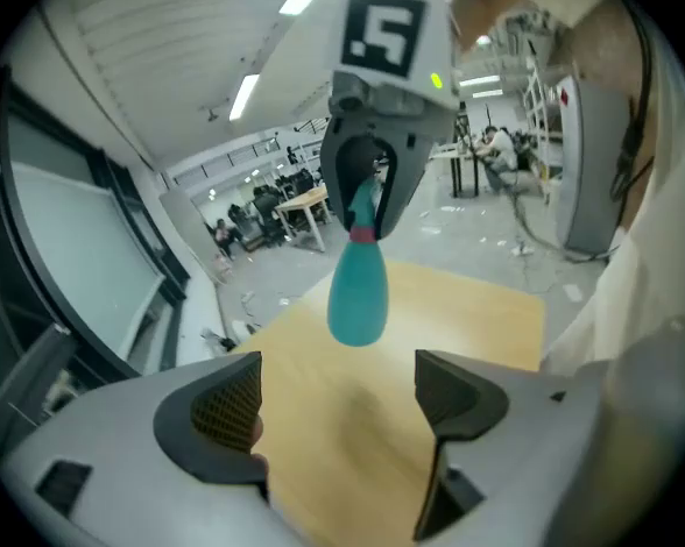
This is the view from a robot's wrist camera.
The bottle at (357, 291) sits 0.2 m from the camera.
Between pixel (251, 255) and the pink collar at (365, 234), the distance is 3.9 m.
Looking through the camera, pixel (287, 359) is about 0.4 m away.
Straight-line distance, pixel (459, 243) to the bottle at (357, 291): 2.1 m.
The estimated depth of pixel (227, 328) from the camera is 1.8 m.
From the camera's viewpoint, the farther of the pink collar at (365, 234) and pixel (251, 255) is pixel (251, 255).
